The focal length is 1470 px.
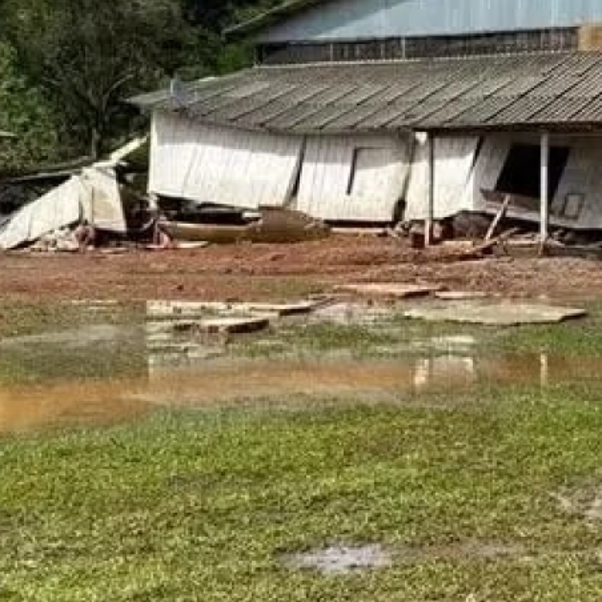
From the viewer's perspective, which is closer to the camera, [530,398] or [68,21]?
[530,398]

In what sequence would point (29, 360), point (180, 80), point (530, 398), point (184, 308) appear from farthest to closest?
point (180, 80) → point (184, 308) → point (29, 360) → point (530, 398)

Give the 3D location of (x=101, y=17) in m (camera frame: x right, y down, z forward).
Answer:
(-5.38, -7.65, 39.61)

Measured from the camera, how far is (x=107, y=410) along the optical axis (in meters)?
11.8

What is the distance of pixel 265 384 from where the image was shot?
12861mm

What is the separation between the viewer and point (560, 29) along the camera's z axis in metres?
31.1

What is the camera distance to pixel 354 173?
99.3 ft

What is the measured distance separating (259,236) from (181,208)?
430 centimetres

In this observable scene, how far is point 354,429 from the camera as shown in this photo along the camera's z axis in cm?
1030

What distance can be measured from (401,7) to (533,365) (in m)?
21.3

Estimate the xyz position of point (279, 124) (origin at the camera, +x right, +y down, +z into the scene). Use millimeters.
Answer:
(-466, -3705, 30720)

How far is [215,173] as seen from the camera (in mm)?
32723

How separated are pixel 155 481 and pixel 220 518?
104 cm

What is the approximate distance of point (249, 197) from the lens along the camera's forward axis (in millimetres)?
31927

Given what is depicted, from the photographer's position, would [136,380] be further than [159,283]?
No

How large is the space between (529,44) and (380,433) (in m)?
22.8

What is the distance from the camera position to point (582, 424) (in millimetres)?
10185

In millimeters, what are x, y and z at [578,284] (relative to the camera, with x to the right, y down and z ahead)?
(4082, -238, 21406)

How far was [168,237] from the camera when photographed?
3068 cm

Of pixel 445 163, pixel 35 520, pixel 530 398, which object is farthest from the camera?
pixel 445 163

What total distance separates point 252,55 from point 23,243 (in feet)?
50.0

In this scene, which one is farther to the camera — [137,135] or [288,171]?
[137,135]

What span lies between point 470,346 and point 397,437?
533 cm
